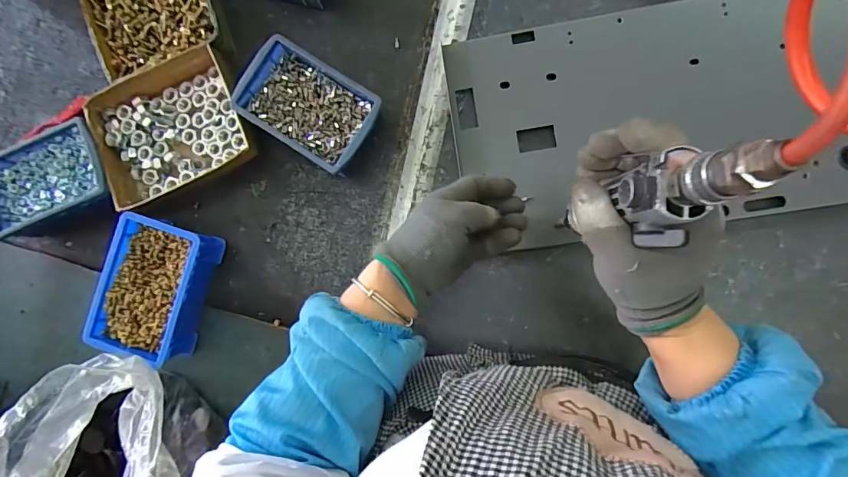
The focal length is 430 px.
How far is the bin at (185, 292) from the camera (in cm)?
46.8
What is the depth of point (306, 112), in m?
0.451
